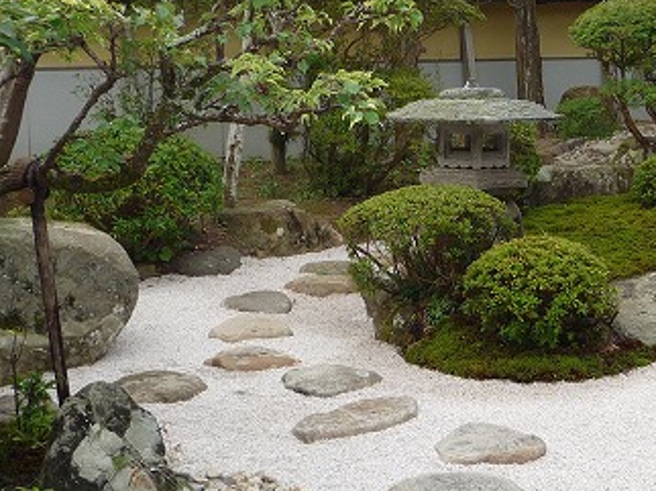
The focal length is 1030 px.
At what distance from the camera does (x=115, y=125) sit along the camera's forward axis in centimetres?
555

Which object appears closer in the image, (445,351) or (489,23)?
(445,351)

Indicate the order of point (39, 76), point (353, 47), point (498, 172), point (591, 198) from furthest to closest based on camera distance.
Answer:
point (39, 76) > point (353, 47) > point (591, 198) > point (498, 172)

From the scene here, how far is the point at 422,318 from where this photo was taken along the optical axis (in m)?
6.96

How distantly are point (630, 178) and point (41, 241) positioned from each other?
7.13 metres

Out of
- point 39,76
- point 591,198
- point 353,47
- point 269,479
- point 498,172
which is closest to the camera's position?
point 269,479

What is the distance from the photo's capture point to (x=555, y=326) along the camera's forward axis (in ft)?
20.3

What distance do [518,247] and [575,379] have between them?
89cm

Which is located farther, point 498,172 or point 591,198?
point 591,198

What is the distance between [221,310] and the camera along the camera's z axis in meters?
8.22

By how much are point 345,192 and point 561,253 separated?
5.84 meters

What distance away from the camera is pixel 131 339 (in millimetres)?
7422

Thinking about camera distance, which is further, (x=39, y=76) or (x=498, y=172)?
(x=39, y=76)

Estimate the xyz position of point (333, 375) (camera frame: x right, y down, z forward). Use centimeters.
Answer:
(4, 79, 636)

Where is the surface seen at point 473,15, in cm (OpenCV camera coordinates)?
(181, -285, 1260)

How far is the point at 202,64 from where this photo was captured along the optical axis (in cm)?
495

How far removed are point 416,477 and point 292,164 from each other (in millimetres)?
9776

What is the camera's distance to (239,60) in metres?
4.66

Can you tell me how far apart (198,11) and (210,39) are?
6.57 metres

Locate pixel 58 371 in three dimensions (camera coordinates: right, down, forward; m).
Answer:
(-1.23, 0.57, 4.87)

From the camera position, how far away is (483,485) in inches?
178

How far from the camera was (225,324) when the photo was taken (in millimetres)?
7752

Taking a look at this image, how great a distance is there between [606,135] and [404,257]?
7.90m
